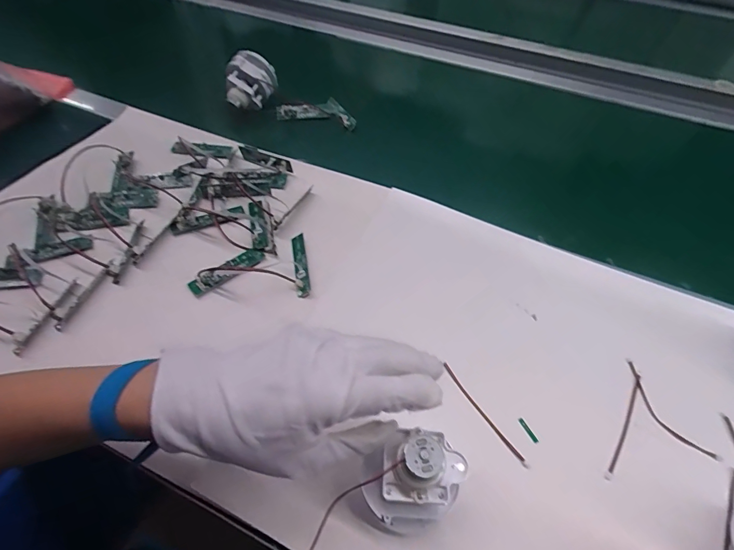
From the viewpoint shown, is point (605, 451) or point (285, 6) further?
point (285, 6)

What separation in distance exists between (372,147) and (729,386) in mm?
1385

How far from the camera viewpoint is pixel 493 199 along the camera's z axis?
1.763 meters

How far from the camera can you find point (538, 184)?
1682 mm

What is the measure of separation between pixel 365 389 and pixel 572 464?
0.699 ft

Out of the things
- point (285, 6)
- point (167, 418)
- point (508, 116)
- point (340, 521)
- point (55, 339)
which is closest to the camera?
point (167, 418)

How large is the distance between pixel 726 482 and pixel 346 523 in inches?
11.80

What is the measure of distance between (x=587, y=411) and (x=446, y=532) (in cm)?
16.0

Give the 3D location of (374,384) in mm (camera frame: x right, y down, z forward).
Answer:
(4, 61, 222)

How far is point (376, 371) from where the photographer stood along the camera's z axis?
228 millimetres

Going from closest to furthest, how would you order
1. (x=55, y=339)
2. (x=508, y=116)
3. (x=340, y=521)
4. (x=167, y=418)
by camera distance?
(x=167, y=418) → (x=340, y=521) → (x=55, y=339) → (x=508, y=116)

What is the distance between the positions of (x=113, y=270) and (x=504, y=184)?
1612 millimetres

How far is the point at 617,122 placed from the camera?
1.227 metres

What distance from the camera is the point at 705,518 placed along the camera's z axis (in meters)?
0.298

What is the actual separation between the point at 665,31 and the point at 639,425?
1.311 m

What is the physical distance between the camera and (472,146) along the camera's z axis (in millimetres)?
1646

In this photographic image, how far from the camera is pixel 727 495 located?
0.307 meters

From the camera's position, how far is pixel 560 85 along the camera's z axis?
0.754 meters

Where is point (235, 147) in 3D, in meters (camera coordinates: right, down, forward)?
(-0.180, -0.175, 0.546)

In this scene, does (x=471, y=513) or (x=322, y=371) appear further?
(x=471, y=513)

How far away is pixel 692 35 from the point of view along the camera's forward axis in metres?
1.124

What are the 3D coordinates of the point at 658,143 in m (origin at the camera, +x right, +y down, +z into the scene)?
(0.869, -0.390, 1.186)
